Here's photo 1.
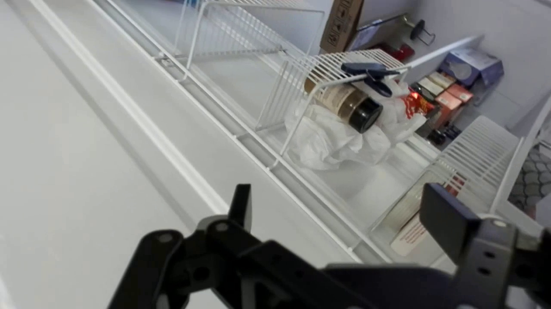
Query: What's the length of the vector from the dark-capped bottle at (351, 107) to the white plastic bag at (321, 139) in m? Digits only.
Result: 0.055
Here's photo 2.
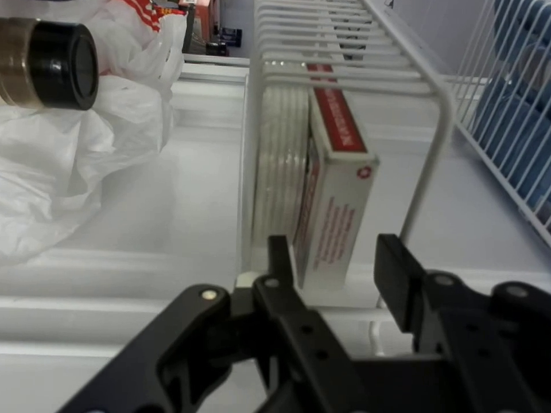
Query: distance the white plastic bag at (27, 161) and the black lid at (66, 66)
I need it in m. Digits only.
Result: 0.055
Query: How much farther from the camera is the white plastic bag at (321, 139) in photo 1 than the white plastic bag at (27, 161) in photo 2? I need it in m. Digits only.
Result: 0.176
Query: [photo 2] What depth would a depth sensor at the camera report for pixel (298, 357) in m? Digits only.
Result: 0.086
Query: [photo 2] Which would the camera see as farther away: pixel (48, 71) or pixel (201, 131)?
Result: pixel (201, 131)
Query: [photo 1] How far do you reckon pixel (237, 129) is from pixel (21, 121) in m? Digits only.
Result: 0.235
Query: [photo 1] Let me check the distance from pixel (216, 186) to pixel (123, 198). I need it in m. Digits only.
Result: 0.091
